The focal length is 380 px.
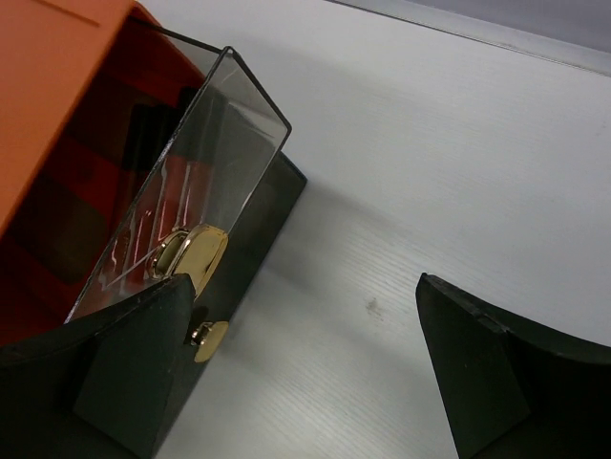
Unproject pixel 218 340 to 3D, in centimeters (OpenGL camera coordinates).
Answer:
(-7.3, -9.8, -32.5)

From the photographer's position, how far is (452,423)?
0.113m

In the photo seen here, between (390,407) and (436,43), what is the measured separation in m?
0.328

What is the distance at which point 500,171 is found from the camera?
12.26 inches

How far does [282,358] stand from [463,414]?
25.1 cm

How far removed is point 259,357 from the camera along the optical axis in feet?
1.132

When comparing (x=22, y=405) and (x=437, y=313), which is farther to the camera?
(x=437, y=313)

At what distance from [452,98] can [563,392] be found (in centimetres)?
32.4

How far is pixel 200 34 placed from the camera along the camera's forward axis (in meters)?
0.452

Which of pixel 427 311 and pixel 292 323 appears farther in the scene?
pixel 292 323

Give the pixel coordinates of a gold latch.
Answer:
[197, 256]

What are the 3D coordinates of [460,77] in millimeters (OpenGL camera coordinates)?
(144, 136, -339)

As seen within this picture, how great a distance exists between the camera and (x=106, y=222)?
21.7 centimetres

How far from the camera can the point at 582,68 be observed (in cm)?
31.3

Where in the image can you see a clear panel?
[205, 153]

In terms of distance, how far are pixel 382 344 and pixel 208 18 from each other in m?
0.419

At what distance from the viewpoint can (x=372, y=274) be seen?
0.328m

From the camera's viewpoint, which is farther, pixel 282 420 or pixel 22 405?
pixel 282 420

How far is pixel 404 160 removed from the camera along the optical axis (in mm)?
340
